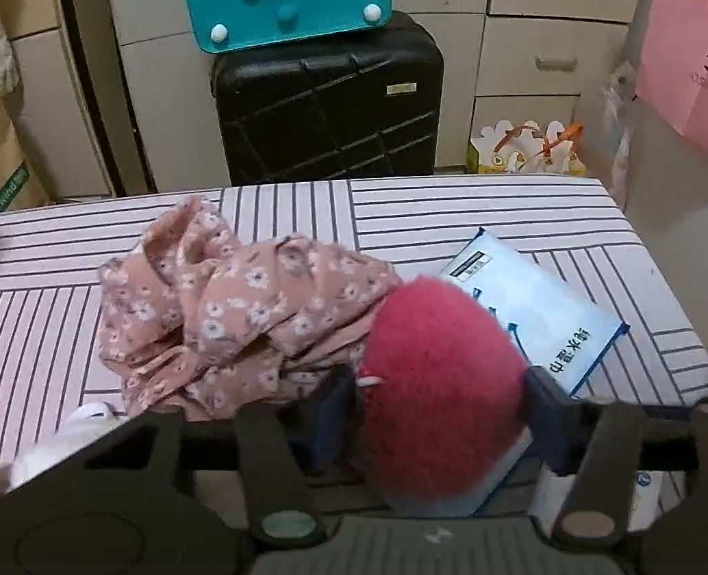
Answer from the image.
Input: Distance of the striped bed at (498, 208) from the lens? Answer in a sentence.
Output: In this image, the depth of the striped bed at (498, 208) is roughly 259 mm.
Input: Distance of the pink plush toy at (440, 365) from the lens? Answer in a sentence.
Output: In this image, the depth of the pink plush toy at (440, 365) is roughly 133 mm.
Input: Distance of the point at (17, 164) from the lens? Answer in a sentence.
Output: In this image, the depth of the point at (17, 164) is roughly 856 mm.
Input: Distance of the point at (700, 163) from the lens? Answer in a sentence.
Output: In this image, the depth of the point at (700, 163) is roughly 722 mm.
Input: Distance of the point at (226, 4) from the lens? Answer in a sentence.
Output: In this image, the depth of the point at (226, 4) is roughly 613 mm.
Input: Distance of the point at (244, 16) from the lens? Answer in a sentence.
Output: In this image, the depth of the point at (244, 16) is roughly 632 mm.
